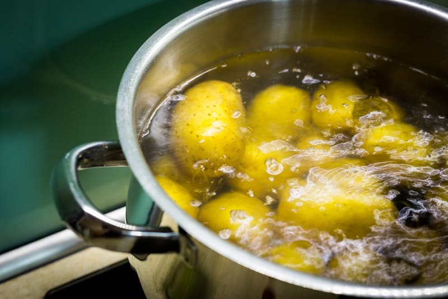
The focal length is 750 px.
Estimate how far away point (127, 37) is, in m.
0.602
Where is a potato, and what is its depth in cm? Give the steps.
Pixel: (335, 201)
Edge pixels: (280, 200), (393, 205)
Size in pixels = sqrt((393 - 280)^2 + (205 - 200)^2) = 113 px
True size ≈ 7.5 cm
Distance = focal length * true size / size in pixels = 750 * 7.5 / 113 = 49.8 cm
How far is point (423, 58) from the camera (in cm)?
59.0
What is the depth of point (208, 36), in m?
0.551
